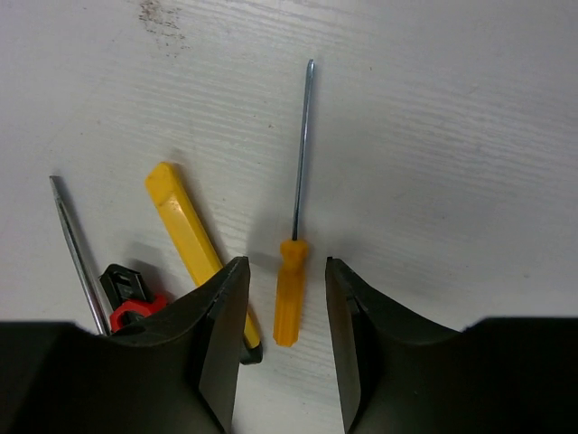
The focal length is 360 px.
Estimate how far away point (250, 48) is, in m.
0.12
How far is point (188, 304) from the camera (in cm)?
9.3
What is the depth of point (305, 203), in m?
0.14
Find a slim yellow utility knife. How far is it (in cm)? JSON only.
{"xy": [191, 231], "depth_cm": 14.4}
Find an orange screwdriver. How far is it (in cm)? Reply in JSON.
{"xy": [289, 303], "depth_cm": 15.3}
